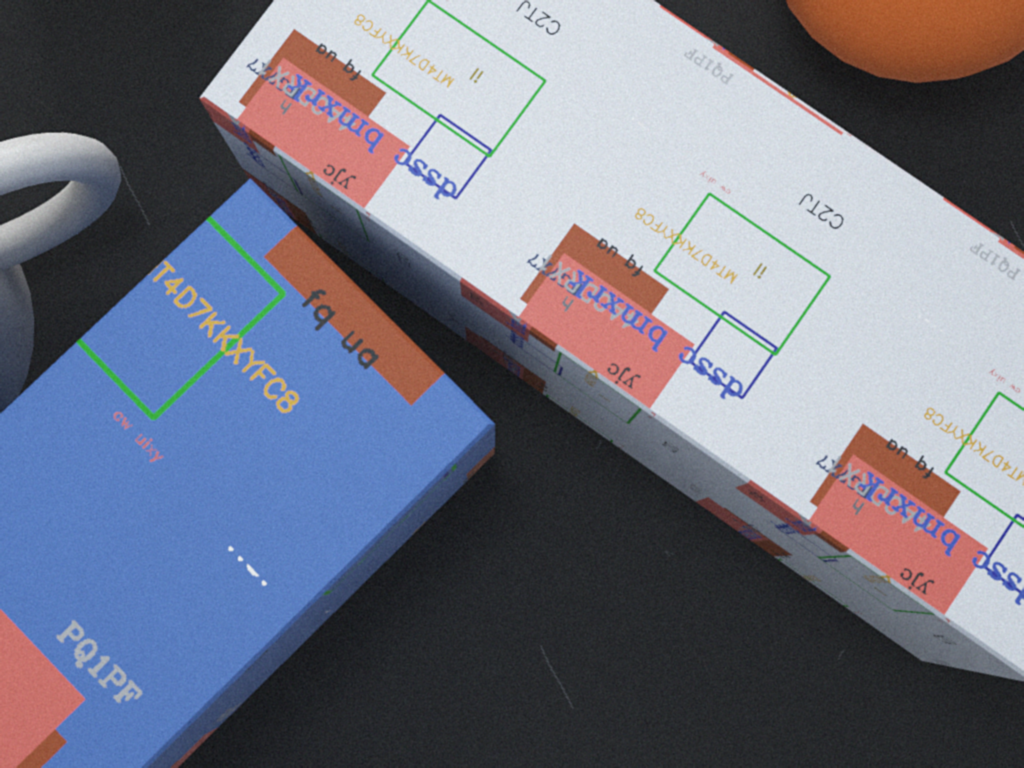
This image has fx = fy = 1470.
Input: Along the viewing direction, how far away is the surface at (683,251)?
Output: The surface at (683,251) has a depth from the camera of 0.288 meters.
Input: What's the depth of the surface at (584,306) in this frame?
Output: The distance between the lens and the surface at (584,306) is 0.286 meters.
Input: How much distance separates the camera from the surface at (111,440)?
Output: The surface at (111,440) appears at a camera distance of 0.285 meters.
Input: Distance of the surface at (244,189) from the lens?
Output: From the viewpoint of this photo, the surface at (244,189) is 0.291 meters away.
